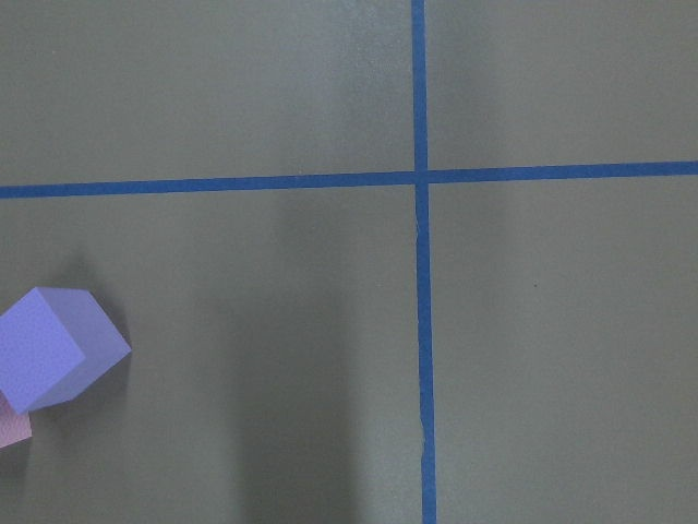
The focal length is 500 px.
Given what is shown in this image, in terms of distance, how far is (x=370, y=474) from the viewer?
37.1cm

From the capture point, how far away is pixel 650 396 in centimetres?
36.1

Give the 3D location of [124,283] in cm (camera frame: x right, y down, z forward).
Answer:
(-17.6, 1.8, 39.4)

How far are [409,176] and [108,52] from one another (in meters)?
0.265

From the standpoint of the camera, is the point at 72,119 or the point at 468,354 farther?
the point at 72,119

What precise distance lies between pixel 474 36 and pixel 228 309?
0.929 feet

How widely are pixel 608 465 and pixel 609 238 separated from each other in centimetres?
16.4

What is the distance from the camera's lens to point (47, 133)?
1.336 ft

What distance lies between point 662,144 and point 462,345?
210 mm

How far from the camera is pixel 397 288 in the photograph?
0.379 metres

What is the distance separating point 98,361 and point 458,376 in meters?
0.259

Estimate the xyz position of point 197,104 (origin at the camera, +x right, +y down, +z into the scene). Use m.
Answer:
(-0.120, -0.124, 0.400)

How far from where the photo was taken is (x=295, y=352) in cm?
38.1

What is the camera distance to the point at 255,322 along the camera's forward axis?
1.263ft

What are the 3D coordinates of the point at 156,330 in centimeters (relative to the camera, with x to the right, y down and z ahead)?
(-14.9, 5.4, 39.0)

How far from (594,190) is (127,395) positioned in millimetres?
387

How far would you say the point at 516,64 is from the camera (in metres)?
0.384

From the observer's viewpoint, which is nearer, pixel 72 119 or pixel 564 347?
pixel 564 347

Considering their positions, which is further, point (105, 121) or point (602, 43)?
point (105, 121)

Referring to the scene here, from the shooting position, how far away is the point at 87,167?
403 mm

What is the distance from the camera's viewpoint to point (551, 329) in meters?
0.369
